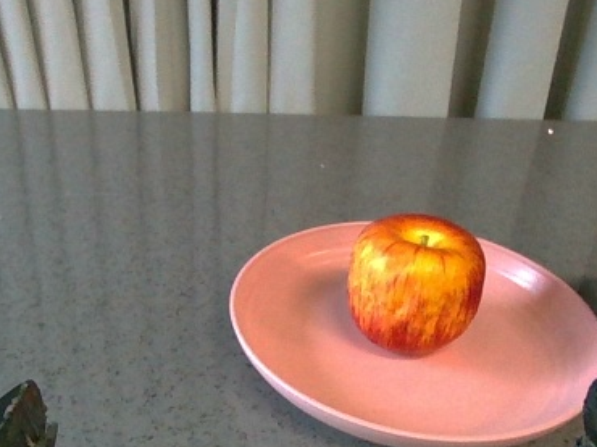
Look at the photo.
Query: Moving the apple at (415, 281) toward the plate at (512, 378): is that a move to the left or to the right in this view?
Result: Right.
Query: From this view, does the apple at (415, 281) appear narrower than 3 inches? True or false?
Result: True.
